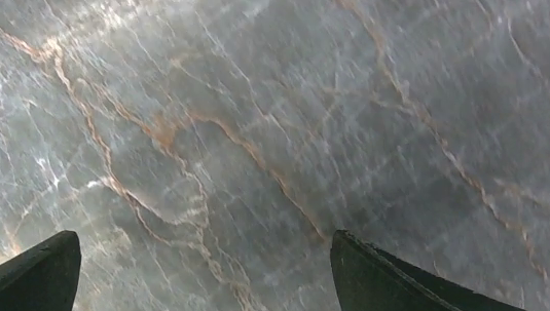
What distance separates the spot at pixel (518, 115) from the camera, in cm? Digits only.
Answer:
15
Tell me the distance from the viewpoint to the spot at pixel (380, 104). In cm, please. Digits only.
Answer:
15
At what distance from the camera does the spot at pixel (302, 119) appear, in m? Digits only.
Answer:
0.15
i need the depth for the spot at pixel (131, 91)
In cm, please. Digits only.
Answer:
15
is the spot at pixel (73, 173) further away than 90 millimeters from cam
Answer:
yes
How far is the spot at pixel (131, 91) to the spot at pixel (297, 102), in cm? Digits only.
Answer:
6
